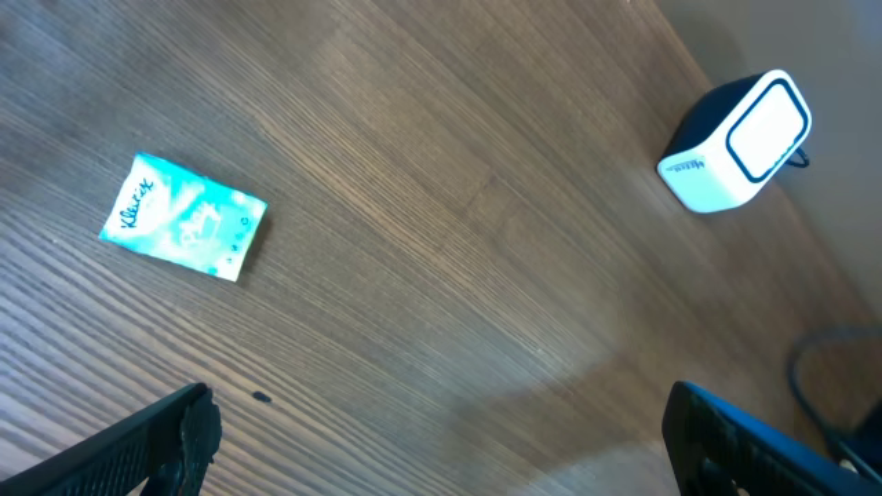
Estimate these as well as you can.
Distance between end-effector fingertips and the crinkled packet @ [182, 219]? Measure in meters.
0.219

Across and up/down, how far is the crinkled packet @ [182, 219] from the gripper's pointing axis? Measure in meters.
left: 0.146; down: 0.023

